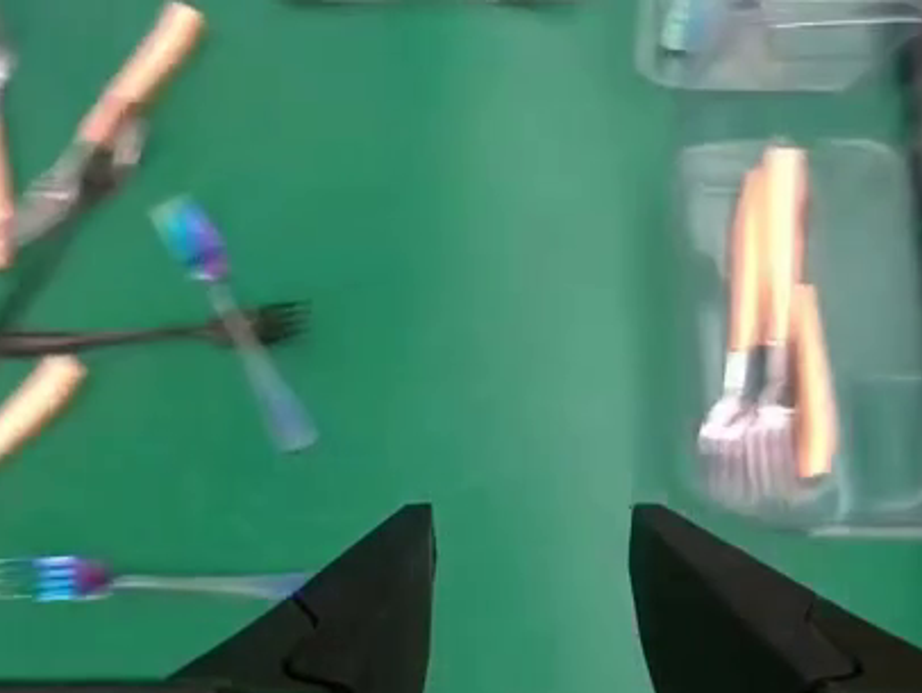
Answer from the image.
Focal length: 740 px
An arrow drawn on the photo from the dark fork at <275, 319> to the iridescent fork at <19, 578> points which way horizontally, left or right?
left

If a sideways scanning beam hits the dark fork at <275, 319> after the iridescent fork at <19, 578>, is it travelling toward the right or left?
right

